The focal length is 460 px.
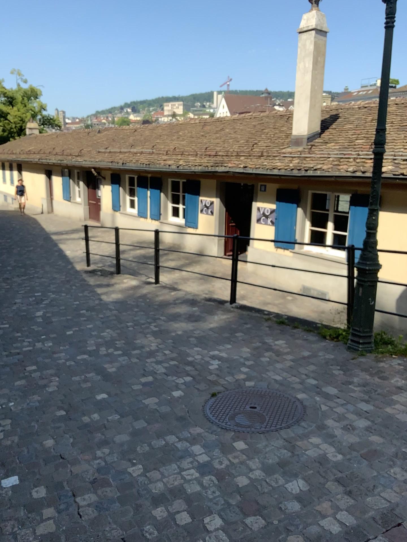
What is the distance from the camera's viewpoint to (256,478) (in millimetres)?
2465

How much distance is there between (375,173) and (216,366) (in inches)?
88.7

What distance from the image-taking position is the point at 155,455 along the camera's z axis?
2727mm

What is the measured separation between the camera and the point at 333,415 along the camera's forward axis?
313 centimetres

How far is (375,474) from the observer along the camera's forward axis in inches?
96.7

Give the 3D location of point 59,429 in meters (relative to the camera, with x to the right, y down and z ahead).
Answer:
(-0.99, 1.09, 3.10)

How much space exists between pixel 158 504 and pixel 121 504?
20cm

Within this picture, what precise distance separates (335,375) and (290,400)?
25.4 inches

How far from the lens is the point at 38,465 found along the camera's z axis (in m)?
2.68

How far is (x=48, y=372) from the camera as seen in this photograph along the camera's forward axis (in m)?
4.14

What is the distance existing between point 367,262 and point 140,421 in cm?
254

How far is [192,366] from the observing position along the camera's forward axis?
13.8ft

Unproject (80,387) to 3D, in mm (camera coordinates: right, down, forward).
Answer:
(-1029, 982, 3783)

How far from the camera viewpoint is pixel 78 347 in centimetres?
480

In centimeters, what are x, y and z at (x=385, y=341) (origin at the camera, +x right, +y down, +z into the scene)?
(184, 72, 461)

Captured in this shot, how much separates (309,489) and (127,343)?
9.65 ft

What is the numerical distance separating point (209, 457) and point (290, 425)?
63cm

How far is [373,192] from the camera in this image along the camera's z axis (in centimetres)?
412
